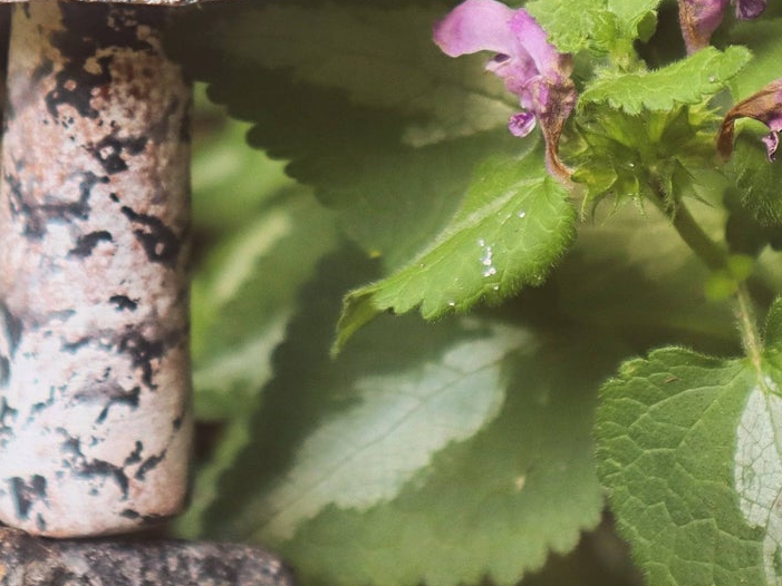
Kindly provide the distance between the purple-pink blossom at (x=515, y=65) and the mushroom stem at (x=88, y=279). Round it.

Around 0.06 m

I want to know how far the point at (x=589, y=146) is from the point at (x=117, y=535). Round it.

Around 0.08 m

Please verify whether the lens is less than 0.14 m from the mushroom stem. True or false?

False

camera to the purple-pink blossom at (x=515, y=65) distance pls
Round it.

Around 0.25 m

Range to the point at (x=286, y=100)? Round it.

Around 0.27 m

